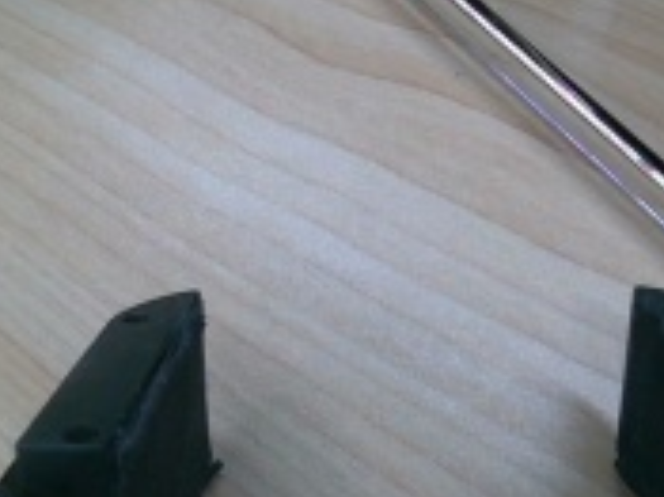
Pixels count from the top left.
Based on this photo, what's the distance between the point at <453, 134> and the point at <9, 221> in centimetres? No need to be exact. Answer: ~7 cm
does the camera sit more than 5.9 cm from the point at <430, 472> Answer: yes
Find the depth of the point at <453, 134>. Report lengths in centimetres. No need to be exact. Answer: ~14 cm
